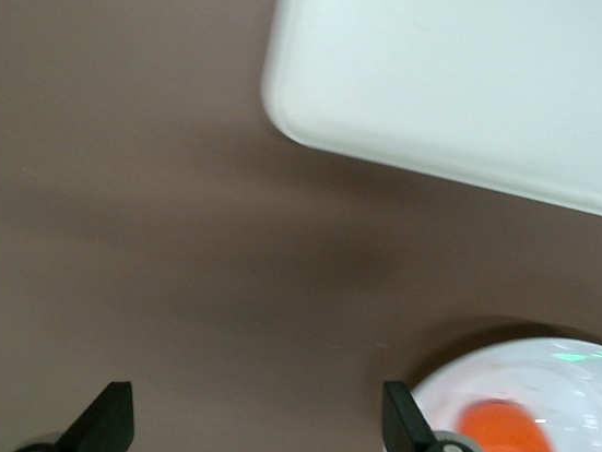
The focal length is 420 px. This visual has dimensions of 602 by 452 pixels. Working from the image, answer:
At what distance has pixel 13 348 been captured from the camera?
367 mm

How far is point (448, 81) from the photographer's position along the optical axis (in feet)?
0.925

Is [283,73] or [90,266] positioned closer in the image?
[283,73]

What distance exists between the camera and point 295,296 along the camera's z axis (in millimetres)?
344

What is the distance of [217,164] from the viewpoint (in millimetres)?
306

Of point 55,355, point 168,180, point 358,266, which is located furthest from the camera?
point 55,355

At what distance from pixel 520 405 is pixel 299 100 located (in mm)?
310

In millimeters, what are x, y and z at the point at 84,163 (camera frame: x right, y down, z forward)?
(-160, -46, 306)

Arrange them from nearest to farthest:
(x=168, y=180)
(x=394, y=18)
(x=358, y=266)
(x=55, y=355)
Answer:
(x=394, y=18), (x=168, y=180), (x=358, y=266), (x=55, y=355)

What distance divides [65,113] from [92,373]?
0.761 ft

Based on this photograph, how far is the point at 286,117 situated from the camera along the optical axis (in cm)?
28.9

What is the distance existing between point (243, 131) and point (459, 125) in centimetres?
14.8

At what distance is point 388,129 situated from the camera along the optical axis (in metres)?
0.293

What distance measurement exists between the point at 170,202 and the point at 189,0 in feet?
0.453

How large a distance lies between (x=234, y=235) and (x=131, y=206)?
0.266 ft

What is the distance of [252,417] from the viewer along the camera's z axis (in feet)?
1.282

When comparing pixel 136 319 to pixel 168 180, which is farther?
pixel 136 319

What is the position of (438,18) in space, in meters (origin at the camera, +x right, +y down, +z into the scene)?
(0.086, -0.131, 0.269)

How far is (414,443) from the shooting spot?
4.46 inches

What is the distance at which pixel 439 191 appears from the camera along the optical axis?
0.311 m

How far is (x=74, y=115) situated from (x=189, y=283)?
15.1cm

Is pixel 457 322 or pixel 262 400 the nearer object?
pixel 457 322

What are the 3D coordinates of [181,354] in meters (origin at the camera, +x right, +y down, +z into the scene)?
(-0.105, 0.113, 0.366)
